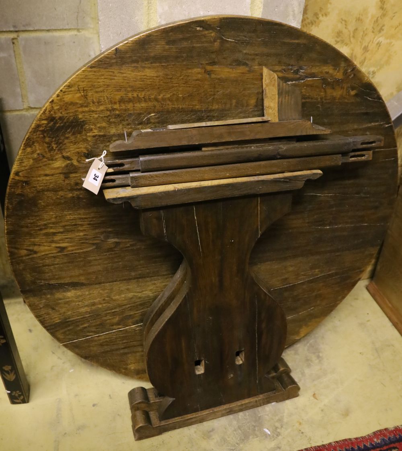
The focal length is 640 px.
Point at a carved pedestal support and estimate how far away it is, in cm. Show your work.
Location: (158, 427)
Opposite edges: (132, 420), (298, 385)
Span in pixels = √((298 - 132)² + (420 - 385)²) = 170 px
Real span ≈ 51.3 cm
Depth = focal length · real span / span in pixels = 640 · 51.3 / 170 = 193.1 cm
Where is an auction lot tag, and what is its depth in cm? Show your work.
Location: (95, 176)
Opposite edges: (90, 191), (100, 160)
Span in pixels = √((100 - 90)² + (191 - 160)²) = 33 px
Real span ≈ 7.6 cm
Depth = focal length · real span / span in pixels = 640 · 7.6 / 33 = 147.4 cm
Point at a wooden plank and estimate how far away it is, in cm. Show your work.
Location: (256, 153)
Opposite edges: (140, 164), (382, 141)
Span in pixels = √((382 - 140)² + (164 - 141)²) = 243 px
Real span ≈ 58.9 cm
Depth = focal length · real span / span in pixels = 640 · 58.9 / 243 = 155.1 cm
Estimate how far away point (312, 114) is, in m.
1.692
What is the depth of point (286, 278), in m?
1.944
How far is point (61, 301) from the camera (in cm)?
176.2
